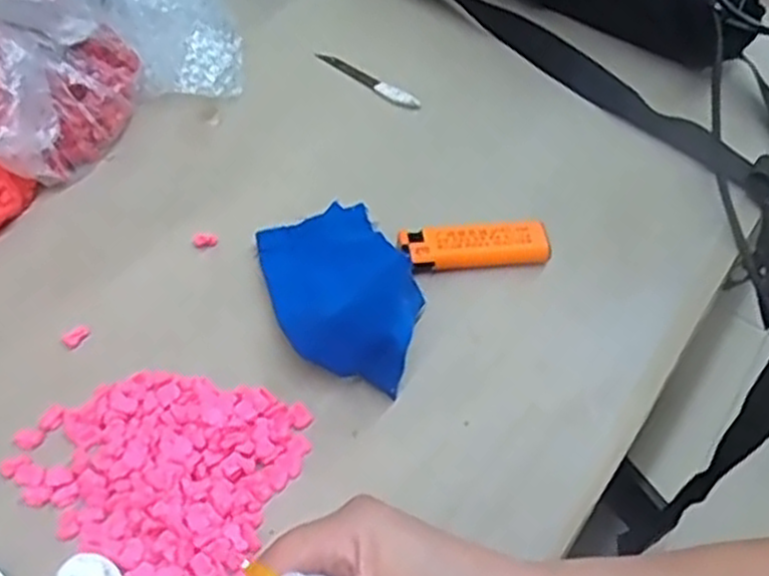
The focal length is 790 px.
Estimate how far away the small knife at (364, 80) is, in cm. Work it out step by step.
Edge pixels: (315, 56), (420, 107)
Real size across the line of sight ≈ 7.6 cm
Apparent size = √((420 - 315)² + (107 - 56)²) = 117 px
Depth = focal length · real size / apparent size = 790 · 7.6 / 117 = 51.3 cm
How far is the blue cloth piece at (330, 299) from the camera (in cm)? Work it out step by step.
Edge pixels: (322, 212), (394, 399)
Real size across the line of sight ≈ 10.0 cm
Apparent size = √((394 - 322)² + (399 - 212)²) = 200 px
Depth = focal length · real size / apparent size = 790 · 10.0 / 200 = 39.5 cm
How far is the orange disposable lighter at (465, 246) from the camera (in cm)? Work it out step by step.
Edge pixels: (400, 248), (548, 238)
Real size across the line of sight ≈ 7.9 cm
Apparent size = √((548 - 400)² + (248 - 238)²) = 148 px
Depth = focal length · real size / apparent size = 790 · 7.9 / 148 = 42.2 cm
